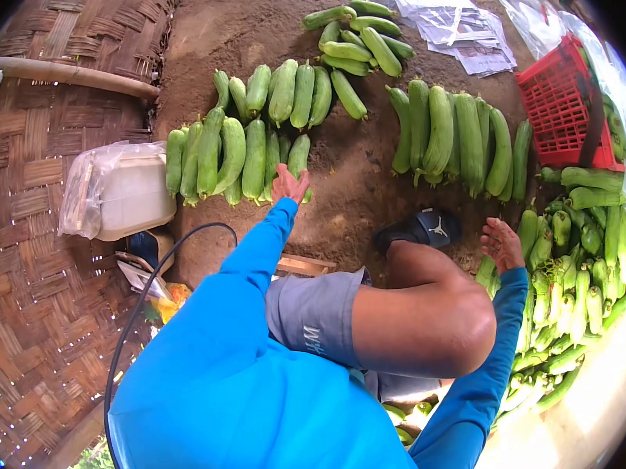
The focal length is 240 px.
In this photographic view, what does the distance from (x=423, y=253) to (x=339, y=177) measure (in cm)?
41.0

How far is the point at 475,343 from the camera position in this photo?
0.186 meters

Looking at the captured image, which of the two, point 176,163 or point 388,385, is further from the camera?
point 176,163

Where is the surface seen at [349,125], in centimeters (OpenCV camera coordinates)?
(10.6, -31.3, 63.4)

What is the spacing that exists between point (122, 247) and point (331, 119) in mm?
1011

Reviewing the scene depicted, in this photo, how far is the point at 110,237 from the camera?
55.7cm

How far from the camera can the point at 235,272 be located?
1.128 feet

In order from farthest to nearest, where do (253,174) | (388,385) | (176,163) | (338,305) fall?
(176,163), (253,174), (388,385), (338,305)

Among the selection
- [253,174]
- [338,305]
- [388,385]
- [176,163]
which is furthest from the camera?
[176,163]

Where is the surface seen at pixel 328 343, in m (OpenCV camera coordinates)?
(0.022, 0.142, 0.290)

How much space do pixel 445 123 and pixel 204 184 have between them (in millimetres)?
586

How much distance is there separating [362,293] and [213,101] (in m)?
0.831

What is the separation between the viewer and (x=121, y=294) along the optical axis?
0.836 meters

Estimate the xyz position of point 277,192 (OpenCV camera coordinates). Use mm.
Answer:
(-84, -102, 567)

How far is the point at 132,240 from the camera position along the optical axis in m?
0.830

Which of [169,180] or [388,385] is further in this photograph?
[169,180]

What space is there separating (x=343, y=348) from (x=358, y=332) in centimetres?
3.1

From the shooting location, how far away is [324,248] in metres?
0.728

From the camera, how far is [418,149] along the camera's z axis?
524 millimetres

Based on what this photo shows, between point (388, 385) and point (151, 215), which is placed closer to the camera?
point (388, 385)

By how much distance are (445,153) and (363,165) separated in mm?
244

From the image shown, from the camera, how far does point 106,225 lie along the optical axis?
53.0 cm

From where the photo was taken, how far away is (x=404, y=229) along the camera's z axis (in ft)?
1.916
